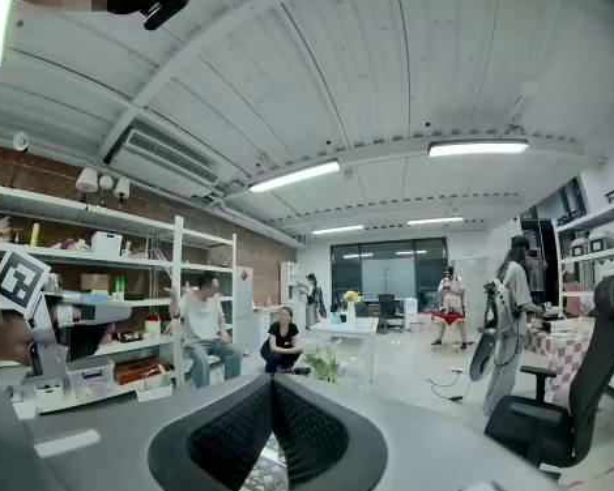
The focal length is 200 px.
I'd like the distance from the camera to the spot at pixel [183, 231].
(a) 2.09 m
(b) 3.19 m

(a)

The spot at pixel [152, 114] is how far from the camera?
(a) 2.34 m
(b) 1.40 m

(b)

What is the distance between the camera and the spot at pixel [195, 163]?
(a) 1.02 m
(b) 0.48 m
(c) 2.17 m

(c)

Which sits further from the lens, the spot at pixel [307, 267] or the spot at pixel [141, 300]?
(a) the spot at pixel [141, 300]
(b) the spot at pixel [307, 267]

(b)

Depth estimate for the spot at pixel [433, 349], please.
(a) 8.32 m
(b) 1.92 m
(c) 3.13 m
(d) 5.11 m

(c)

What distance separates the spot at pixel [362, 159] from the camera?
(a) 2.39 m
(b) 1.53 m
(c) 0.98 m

(a)

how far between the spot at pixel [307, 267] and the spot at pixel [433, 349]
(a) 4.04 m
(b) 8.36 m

(a)

